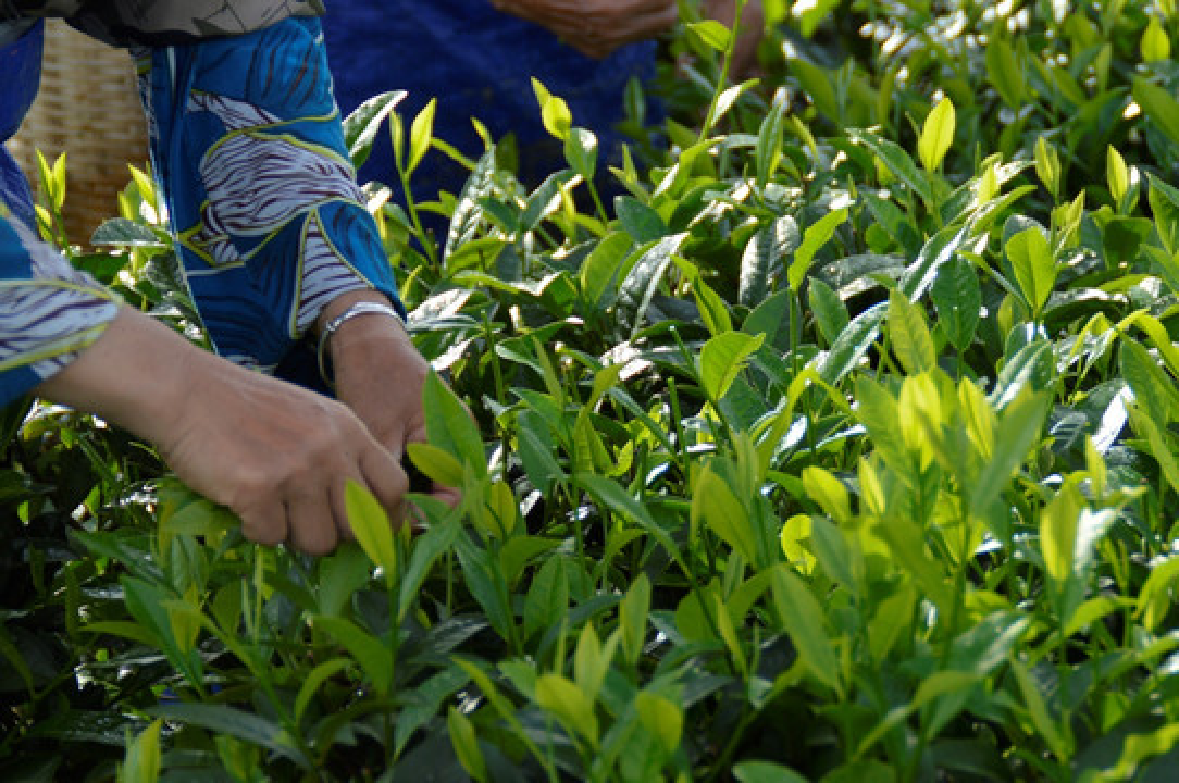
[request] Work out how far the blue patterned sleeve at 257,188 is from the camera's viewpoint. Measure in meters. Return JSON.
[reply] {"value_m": 1.63}
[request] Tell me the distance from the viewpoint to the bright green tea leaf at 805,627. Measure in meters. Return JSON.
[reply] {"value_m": 1.07}
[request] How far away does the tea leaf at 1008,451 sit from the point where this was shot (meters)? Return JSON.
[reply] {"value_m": 1.07}
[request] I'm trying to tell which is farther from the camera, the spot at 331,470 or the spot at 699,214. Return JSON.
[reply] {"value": "spot at 699,214"}
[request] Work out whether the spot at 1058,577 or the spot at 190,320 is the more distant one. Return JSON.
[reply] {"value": "spot at 190,320"}
